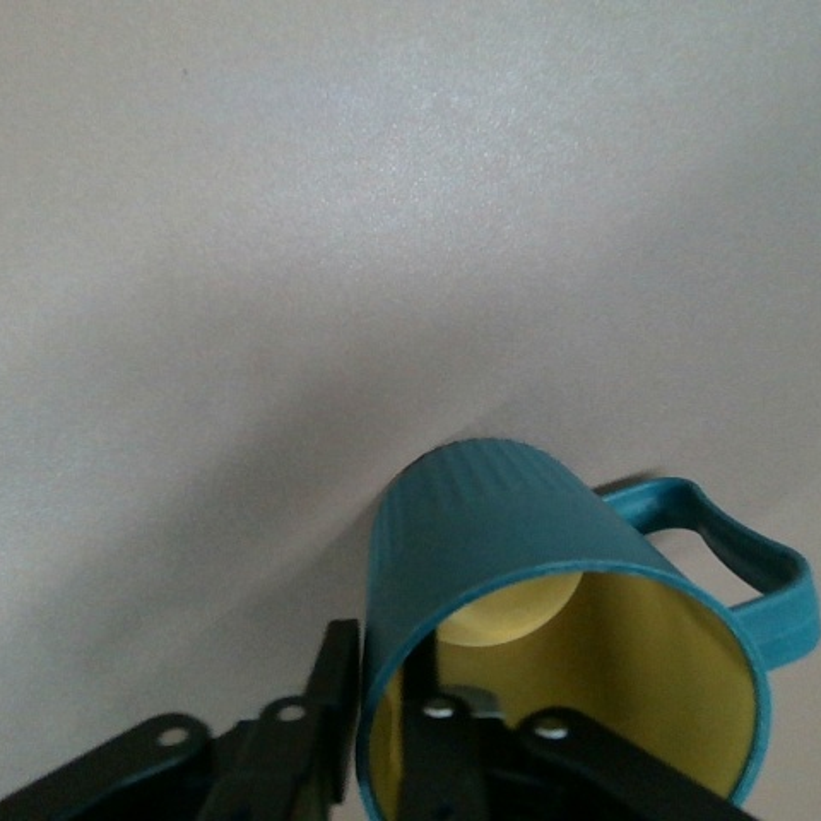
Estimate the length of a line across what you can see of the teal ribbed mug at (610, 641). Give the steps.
Real span ≈ 10.0 cm
Opposite edges: (367, 624), (802, 655)
Span in the image = √((802 − 367)² + (655 − 624)²) = 436 px
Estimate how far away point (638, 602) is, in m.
0.18
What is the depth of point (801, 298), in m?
0.21
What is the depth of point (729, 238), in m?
0.20
